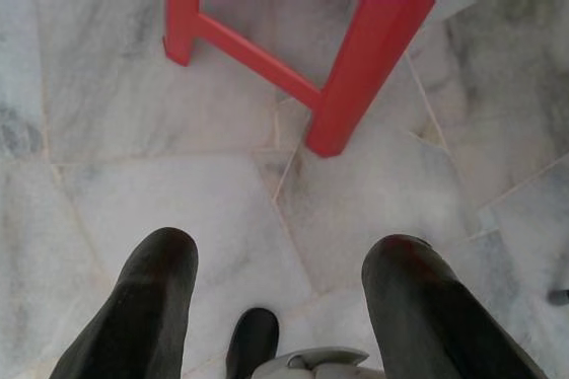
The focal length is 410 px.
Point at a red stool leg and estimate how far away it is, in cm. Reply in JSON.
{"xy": [383, 27], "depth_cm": 39.3}
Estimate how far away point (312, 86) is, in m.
0.55
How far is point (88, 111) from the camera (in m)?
0.66
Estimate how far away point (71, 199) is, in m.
0.65
